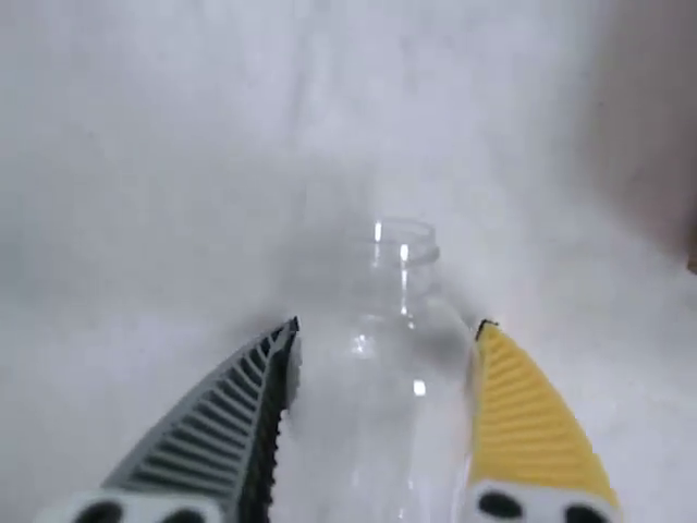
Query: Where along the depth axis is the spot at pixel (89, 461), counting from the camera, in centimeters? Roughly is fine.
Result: 14 centimeters
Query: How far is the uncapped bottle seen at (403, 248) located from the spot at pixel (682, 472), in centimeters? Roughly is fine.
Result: 11 centimeters
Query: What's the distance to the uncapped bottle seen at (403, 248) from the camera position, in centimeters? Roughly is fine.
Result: 12 centimeters
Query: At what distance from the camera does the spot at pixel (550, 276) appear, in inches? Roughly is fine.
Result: 5 inches
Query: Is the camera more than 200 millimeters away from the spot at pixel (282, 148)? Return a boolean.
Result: False
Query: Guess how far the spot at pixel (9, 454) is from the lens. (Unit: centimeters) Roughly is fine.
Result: 14 centimeters
